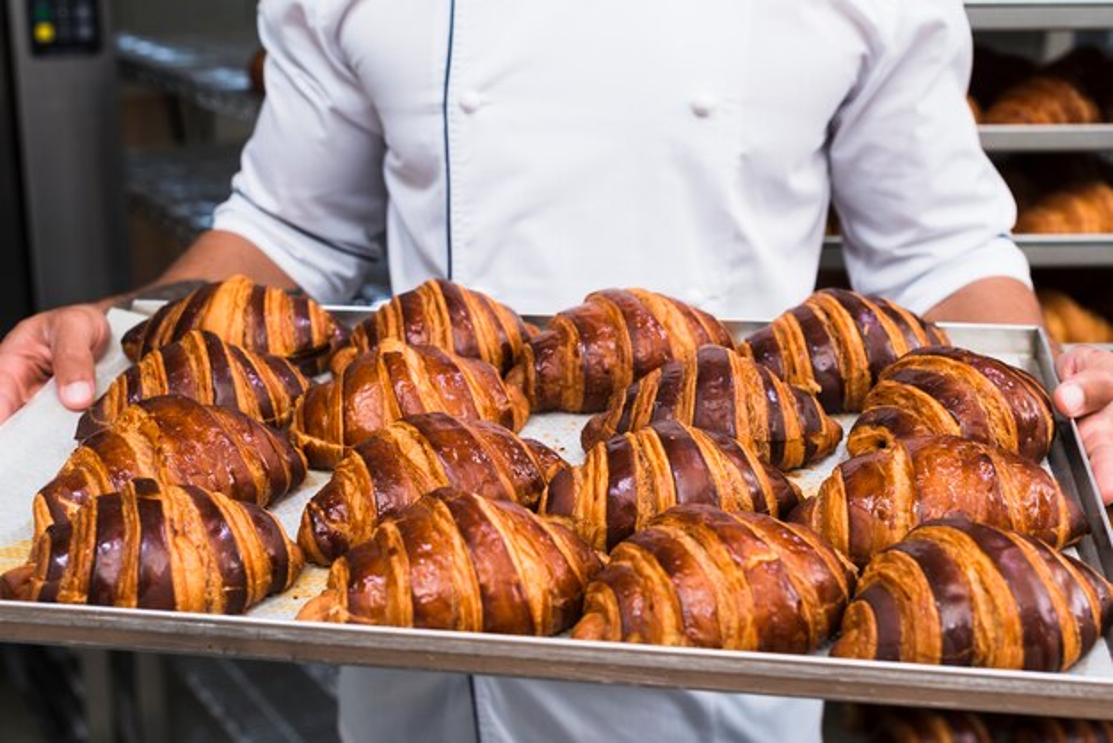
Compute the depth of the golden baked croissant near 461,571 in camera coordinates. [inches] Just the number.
45.2
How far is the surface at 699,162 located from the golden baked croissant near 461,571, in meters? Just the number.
0.408
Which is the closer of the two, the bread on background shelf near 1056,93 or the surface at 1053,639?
surface at 1053,639
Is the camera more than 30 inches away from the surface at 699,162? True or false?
true
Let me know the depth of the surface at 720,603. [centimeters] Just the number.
113.7
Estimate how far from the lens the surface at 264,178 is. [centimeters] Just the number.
155.8
